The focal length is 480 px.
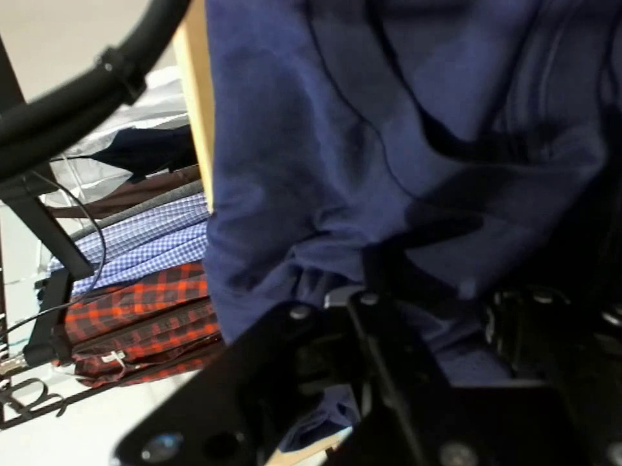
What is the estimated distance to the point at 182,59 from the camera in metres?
0.203

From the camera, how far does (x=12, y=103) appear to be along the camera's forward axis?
1.746 feet

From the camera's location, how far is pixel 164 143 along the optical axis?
1.427m

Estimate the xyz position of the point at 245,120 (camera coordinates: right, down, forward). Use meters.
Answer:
(-0.019, -0.034, 0.145)

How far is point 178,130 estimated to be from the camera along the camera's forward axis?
56.25 inches

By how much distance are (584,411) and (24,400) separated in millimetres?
1360

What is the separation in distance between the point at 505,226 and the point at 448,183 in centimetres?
2.0

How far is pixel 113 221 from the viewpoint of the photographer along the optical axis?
1.111 metres

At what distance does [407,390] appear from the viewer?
0.084 metres

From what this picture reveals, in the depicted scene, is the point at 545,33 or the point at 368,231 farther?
the point at 368,231

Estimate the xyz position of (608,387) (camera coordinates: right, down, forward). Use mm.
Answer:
(54, 28, 82)

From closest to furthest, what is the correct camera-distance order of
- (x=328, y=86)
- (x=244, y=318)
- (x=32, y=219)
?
(x=328, y=86) < (x=244, y=318) < (x=32, y=219)

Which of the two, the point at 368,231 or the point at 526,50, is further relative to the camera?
the point at 368,231

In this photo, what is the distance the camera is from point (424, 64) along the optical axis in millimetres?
125

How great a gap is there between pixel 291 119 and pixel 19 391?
1.278 meters

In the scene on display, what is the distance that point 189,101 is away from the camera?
0.735ft

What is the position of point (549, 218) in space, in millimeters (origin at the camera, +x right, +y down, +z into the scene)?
(63, -4, 122)

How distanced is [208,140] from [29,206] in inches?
17.24

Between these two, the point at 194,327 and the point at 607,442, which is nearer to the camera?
the point at 607,442

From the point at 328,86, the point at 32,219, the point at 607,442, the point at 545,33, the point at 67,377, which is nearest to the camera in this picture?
the point at 607,442

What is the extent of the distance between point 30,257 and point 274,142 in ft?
4.713

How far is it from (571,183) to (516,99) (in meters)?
0.026

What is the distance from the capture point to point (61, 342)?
53.0 cm
